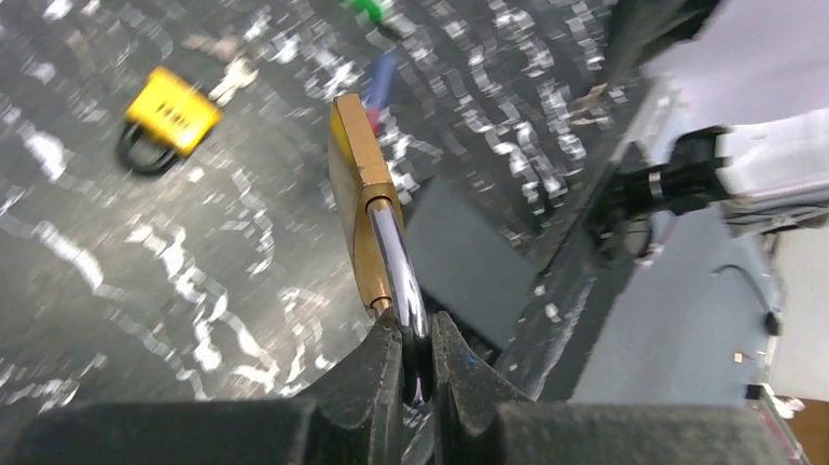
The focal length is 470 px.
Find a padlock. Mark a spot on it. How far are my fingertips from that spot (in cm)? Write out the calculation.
Where the fingertips would meet: pixel (417, 318), depth ≈ 14.9 cm
Padlock: pixel (171, 113), depth ≈ 30.8 cm
Ahead = object depth − fingertip depth = 30.8 − 14.9 = 15.9 cm
Right of the fingertips ≈ -16.6 cm
Down from the fingertips ≈ -11.7 cm
Distance = √(ahead² + right² + down²) = √(15.9² + (-16.6)² + (-11.7)²) = 25.8 cm
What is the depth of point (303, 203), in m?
0.384
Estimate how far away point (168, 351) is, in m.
0.314
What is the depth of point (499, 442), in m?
0.033
